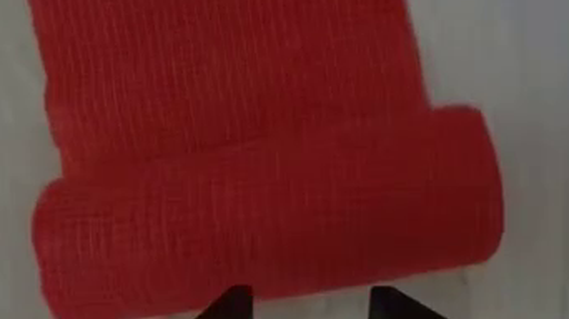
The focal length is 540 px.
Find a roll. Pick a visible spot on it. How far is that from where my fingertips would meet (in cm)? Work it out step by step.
Where the fingertips would meet: pixel (314, 311), depth ≈ 11.0 cm
Roll: pixel (270, 221), depth ≈ 12.1 cm
Ahead = object depth - fingertip depth = 12.1 - 11.0 = 1.1 cm
Right of the fingertips ≈ -0.9 cm
Down from the fingertips ≈ -1.8 cm
Total distance = √(ahead² + right² + down²) = √(1.1² + (-0.9)² + (-1.8)²) = 2.3 cm
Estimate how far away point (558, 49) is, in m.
0.13
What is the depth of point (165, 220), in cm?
12.3
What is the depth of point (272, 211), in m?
0.12
